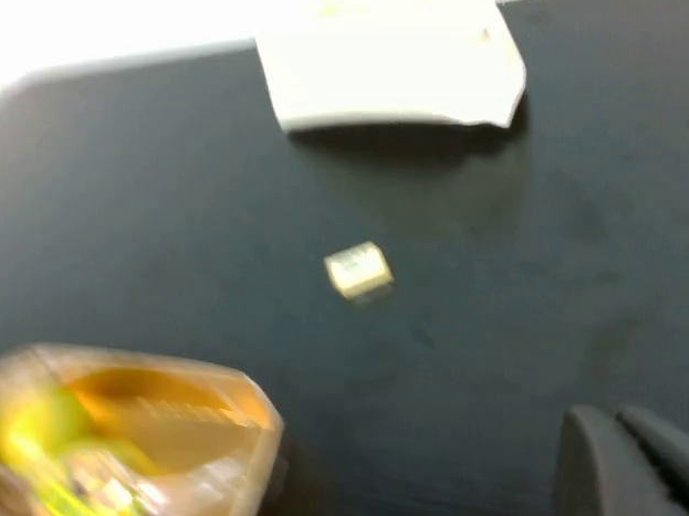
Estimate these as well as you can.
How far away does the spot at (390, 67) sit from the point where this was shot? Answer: 53 centimeters
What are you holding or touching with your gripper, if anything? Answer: Nothing that can be seen.
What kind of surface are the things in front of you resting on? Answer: They are resting on a dark, flat surface that looks like a tabletop.
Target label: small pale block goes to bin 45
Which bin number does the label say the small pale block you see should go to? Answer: The label says it should go to bin 45.
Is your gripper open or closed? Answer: The gripper looks closed, with its two dark fingertips close together.
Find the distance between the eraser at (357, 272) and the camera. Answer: 44 centimeters
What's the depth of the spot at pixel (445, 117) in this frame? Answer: 50 centimeters
